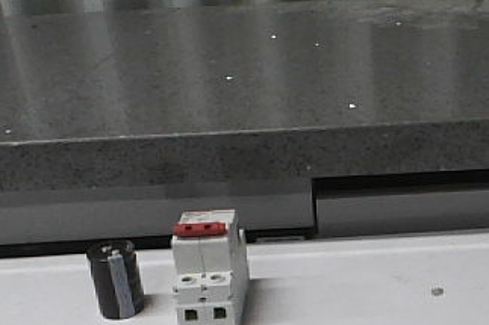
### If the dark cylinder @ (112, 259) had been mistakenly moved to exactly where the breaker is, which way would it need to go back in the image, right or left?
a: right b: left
b

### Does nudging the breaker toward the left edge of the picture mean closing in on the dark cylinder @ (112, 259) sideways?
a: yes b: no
a

